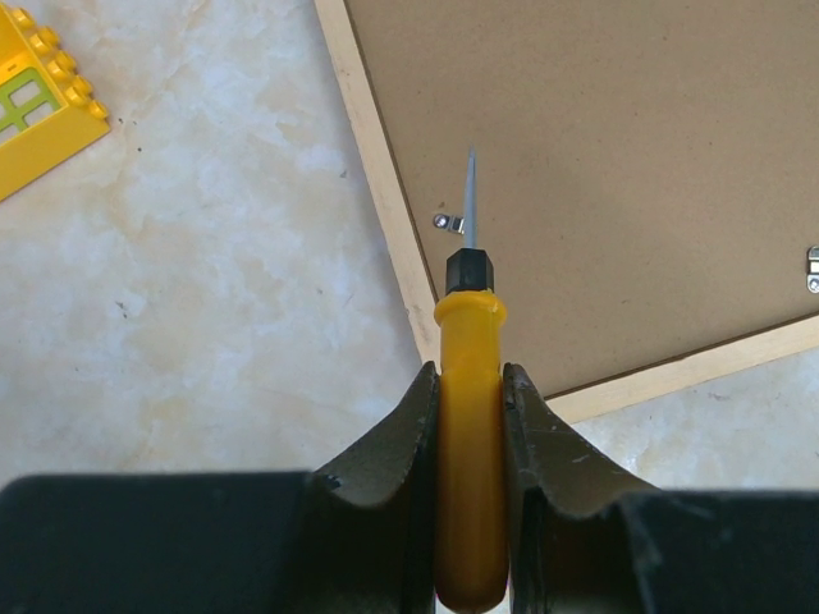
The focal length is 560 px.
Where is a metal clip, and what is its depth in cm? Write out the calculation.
Position in the image: (815, 255)
Endpoints: (816, 246), (816, 292)
Span in the image = 292 - 246 = 46 px
Real span ~ 2.4 cm
Distance from the camera = focal length * real span / span in the image = 560 * 2.4 / 46 = 29.2 cm
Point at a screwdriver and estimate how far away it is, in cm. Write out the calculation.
Position in the image: (469, 314)
Endpoints: (440, 379), (500, 379)
Span in the image = 500 - 440 = 60 px
Real span ~ 1.4 cm
Distance from the camera = focal length * real span / span in the image = 560 * 1.4 / 60 = 13.1 cm
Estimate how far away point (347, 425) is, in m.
0.290
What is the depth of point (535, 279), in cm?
28.3
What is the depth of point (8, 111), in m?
0.297
